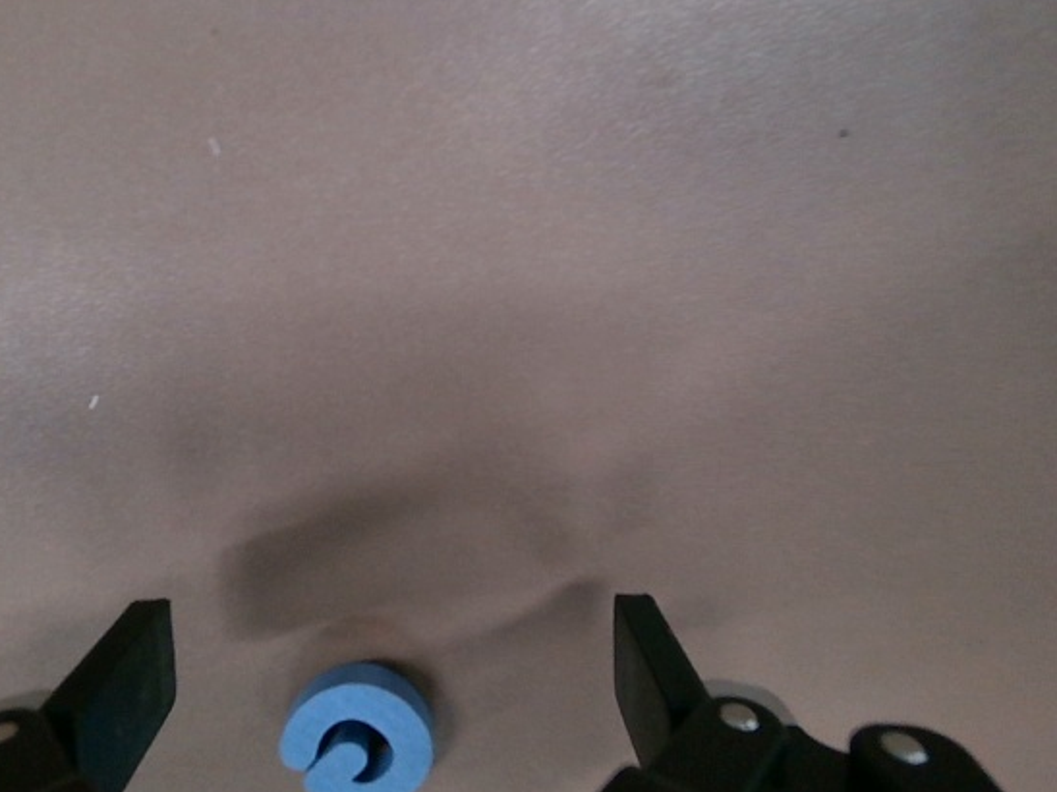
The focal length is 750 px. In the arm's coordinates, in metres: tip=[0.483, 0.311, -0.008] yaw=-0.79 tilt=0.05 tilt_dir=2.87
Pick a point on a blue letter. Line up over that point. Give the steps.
Blue letter: at (360, 731)
Spot straight below the gripper: (393, 609)
Offset right in the image ≈ -0.007 m
Offset up in the image ≈ -0.024 m
Image right, in the arm's axes = (cos(yaw), sin(yaw)) = (cos(-0.79), sin(-0.79)) = (0.704, -0.710)
Image up, in the arm's axes = (-sin(yaw), cos(yaw)) = (0.710, 0.704)
Move = offset right × image right + offset up × image up = -0.007 × (0.704, -0.710) + (-0.024) × (0.710, 0.704) = (-0.022, -0.012) m
New position = tip + move = (0.483, 0.311) + (-0.022, -0.012) = (0.461, 0.299) m
Length of the move = √((-0.022)² + (-0.012)²) = 0.025 m
Lined up already (within 0.02 m)? 0.025 ≥ 0.02, so no
